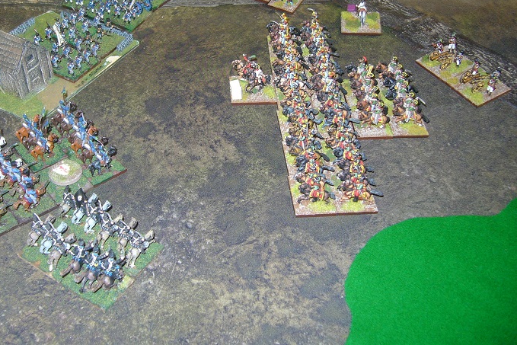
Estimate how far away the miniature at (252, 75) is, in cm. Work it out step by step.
Endpoints: (253, 54), (252, 104)
True size: about 4.4 cm
Size in the image = sqrt((253 - 252)^2 + (104 - 54)^2) = 50 px
Focal length: about 620 px
Distance from the camera = focal length * true size / size in the image = 620 * 4.4 / 50 = 54.6 cm
